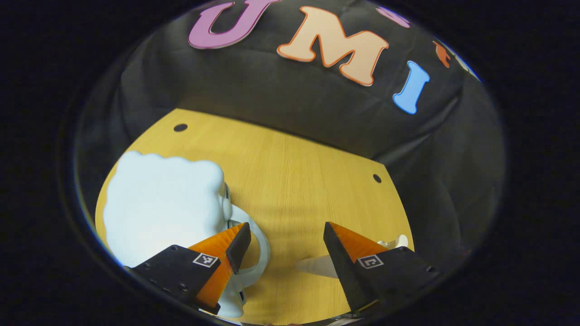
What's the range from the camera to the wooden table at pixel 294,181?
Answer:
That's 394mm.
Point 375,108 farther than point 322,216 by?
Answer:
It's 96mm farther away.
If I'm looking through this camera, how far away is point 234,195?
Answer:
Looks like 302mm.
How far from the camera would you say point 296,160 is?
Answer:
It's roughly 461mm from the lens.
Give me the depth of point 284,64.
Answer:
Somewhere near 334mm.
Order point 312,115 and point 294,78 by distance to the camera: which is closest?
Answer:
It looks like point 294,78 is nearer.
